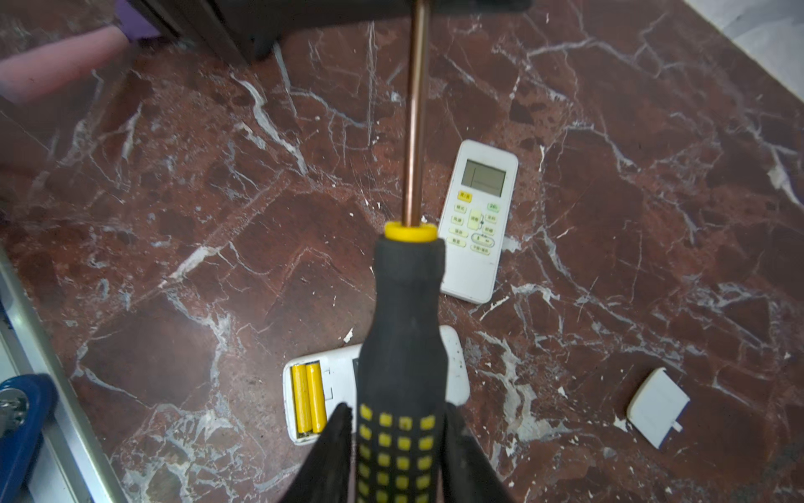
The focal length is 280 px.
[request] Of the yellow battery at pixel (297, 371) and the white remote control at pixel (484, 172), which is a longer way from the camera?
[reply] The white remote control
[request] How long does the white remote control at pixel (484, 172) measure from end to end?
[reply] 13.2cm
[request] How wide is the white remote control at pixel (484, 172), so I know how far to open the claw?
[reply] 5.5cm
